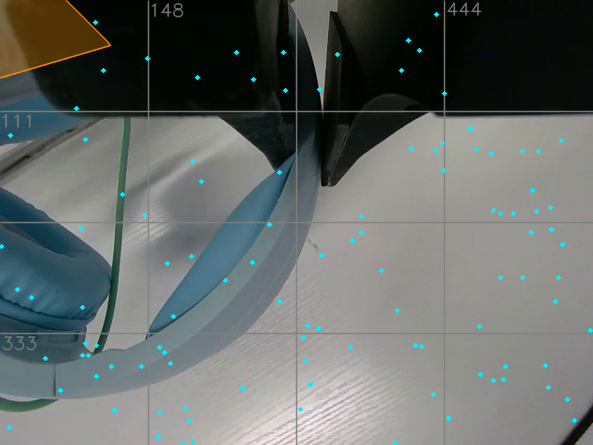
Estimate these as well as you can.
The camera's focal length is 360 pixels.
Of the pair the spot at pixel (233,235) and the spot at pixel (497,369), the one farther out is the spot at pixel (497,369).
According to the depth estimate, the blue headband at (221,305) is 10.3 cm from the camera.
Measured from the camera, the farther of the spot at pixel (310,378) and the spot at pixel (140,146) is the spot at pixel (140,146).
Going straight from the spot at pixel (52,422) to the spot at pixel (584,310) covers 38.5 cm.
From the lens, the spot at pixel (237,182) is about 28.6 cm away.
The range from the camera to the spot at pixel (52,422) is 26.8 cm.
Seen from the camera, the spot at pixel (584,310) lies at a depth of 23.7 cm.
